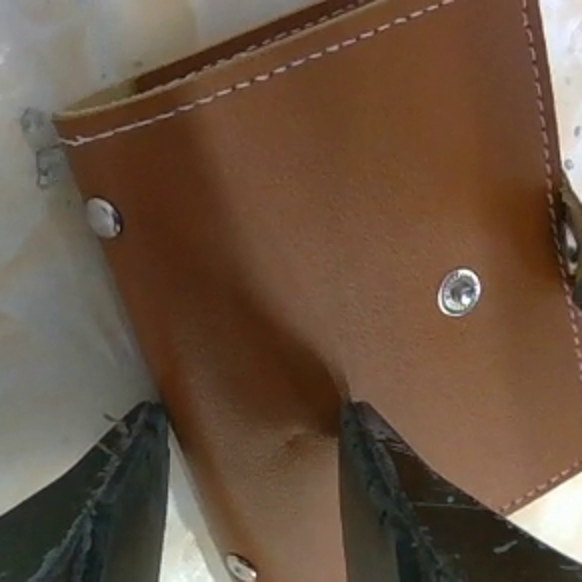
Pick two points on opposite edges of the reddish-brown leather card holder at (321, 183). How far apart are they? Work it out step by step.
Physical size ≈ 7.8 cm
Edge pixels: (153, 372), (564, 214)
Size in pixels = sqrt((564 - 153)^2 + (372 - 214)^2) = 440 px
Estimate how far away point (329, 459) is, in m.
0.155
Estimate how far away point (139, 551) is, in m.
0.110
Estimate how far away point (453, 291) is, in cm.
15.1
